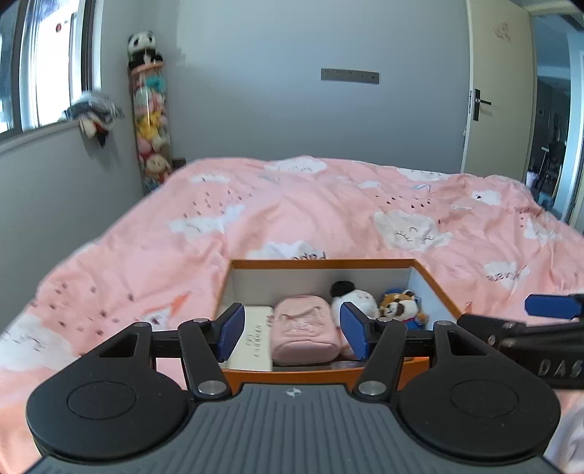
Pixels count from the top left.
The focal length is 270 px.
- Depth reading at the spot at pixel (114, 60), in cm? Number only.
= 130.5
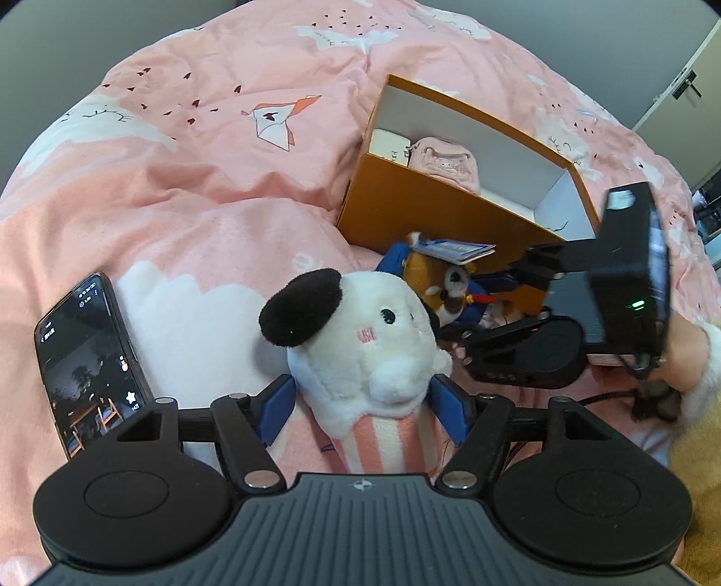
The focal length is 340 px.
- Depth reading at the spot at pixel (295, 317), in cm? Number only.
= 12.5
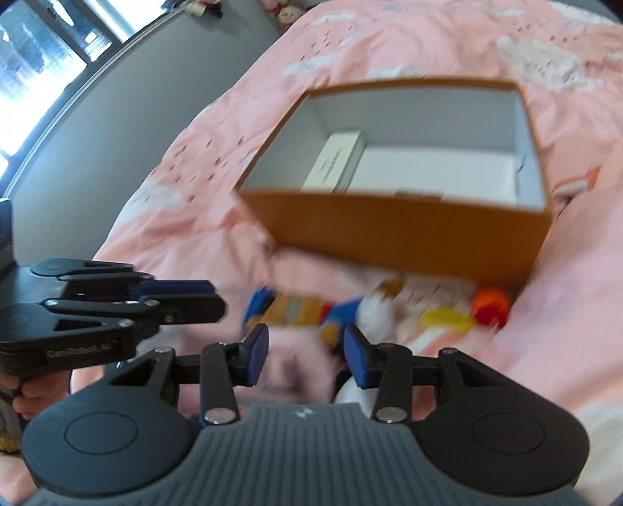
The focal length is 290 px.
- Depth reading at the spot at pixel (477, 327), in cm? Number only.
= 23.2
